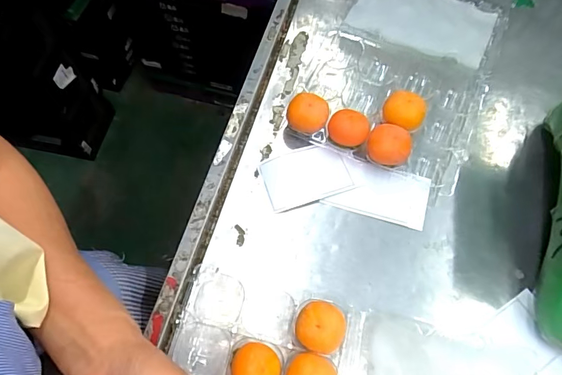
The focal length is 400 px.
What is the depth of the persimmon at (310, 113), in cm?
50.9
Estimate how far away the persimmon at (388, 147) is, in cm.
48.0
